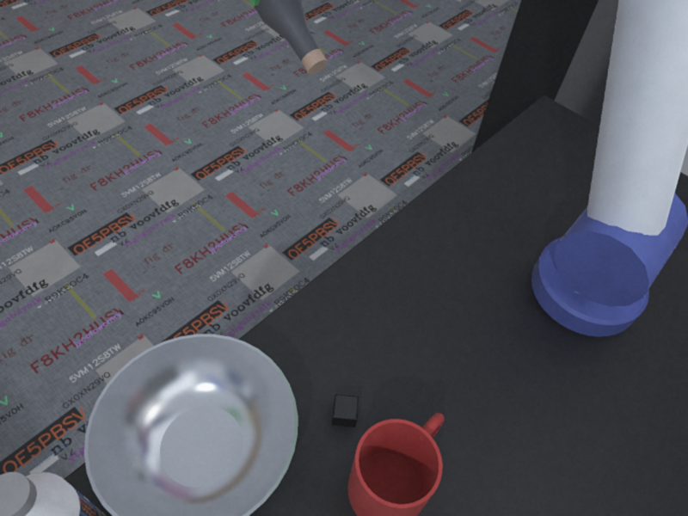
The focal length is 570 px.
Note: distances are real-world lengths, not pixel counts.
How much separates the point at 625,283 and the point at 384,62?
161.3cm

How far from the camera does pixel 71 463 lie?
1157mm

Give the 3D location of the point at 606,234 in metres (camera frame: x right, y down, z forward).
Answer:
(0.261, -0.023, 0.569)

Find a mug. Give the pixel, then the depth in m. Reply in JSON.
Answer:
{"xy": [396, 468], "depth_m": 0.564}

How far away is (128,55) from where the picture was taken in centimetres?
195.5

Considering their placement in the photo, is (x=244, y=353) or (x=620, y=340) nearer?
(x=244, y=353)

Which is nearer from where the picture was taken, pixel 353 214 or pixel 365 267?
pixel 365 267

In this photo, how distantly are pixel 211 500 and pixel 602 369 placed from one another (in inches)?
17.40

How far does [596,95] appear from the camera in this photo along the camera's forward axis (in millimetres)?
1491

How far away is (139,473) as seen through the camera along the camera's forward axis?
537 mm

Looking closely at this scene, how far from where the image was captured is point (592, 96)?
146.7 cm

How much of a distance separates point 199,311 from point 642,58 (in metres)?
1.131

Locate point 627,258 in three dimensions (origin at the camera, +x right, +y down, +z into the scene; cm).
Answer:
(28.1, 0.0, 56.9)

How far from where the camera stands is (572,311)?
0.652 meters

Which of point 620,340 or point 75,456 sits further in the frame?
point 75,456

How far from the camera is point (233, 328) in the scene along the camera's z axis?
1.362 metres

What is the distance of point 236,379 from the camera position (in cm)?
59.1

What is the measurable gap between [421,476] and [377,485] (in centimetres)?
4.4

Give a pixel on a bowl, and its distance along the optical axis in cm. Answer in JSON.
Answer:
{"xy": [192, 430], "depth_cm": 57.3}
